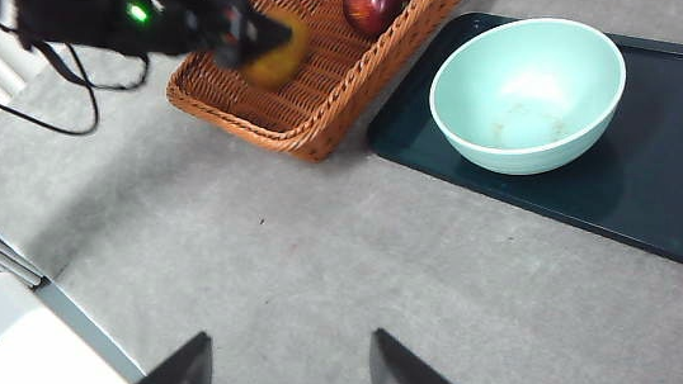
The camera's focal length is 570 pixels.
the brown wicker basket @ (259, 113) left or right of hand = left
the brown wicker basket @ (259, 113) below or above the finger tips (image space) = above
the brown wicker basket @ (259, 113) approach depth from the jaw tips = 43.9 cm
